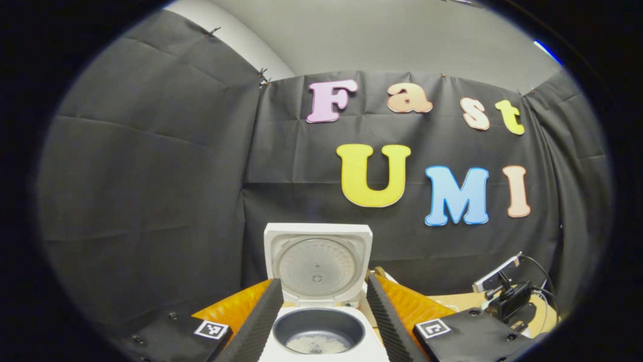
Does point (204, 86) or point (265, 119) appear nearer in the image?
point (204, 86)

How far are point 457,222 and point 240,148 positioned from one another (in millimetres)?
1254

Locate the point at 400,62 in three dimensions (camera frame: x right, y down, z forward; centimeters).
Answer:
(110.3, -196.5, 211.6)

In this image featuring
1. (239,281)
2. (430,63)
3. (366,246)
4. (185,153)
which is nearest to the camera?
(366,246)

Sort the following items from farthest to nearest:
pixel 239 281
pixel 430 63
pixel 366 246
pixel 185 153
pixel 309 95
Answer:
pixel 430 63
pixel 309 95
pixel 239 281
pixel 185 153
pixel 366 246

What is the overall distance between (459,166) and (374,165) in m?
0.448

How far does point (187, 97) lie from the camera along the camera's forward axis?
664 millimetres

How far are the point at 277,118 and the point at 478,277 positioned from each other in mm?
1574

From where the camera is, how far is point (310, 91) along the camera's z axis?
1126mm

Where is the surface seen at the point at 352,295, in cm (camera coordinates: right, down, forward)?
(8.7, 36.3, 45.0)

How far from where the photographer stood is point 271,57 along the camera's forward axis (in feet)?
7.256

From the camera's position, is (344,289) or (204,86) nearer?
(344,289)

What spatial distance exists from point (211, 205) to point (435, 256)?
1.130m

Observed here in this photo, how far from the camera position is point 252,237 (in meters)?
0.997

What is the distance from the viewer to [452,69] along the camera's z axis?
71.86 inches

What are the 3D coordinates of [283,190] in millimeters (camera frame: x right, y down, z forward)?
(-204, 53, 1010)

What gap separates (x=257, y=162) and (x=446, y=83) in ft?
4.307

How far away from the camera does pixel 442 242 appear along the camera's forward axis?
76.2 centimetres

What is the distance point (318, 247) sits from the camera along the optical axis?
17.28 inches

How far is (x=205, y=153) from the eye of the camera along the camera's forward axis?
0.805 meters

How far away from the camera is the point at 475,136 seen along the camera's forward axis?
78.0cm

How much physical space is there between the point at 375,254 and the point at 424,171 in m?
0.518
